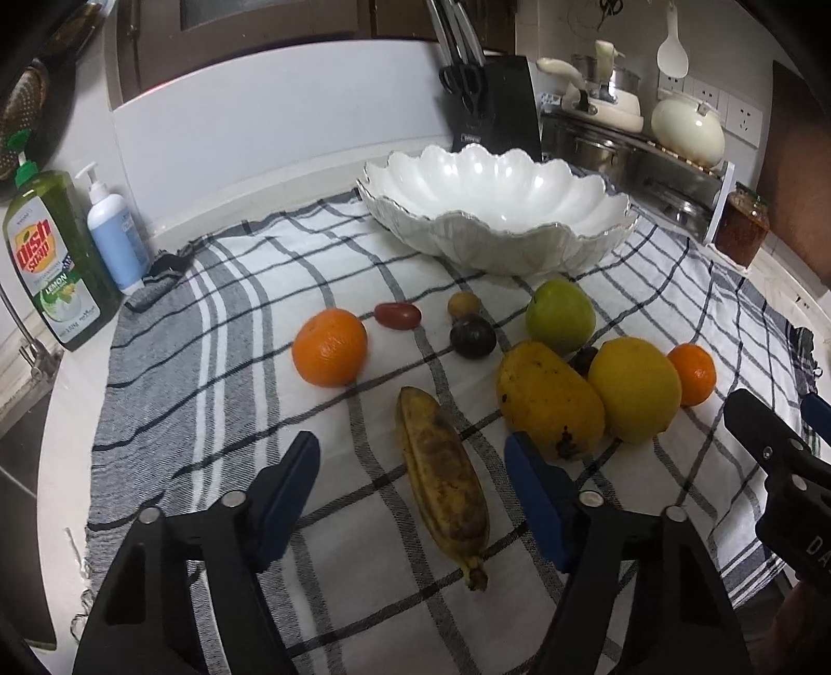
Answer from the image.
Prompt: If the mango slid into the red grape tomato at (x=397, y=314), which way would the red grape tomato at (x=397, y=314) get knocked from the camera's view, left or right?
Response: left

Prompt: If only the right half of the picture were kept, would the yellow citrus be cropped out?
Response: no

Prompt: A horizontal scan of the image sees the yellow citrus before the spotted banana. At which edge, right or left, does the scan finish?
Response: left

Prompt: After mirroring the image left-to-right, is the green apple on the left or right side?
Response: left

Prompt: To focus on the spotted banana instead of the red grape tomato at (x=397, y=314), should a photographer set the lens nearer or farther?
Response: nearer

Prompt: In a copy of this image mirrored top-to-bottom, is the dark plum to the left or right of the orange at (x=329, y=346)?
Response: right

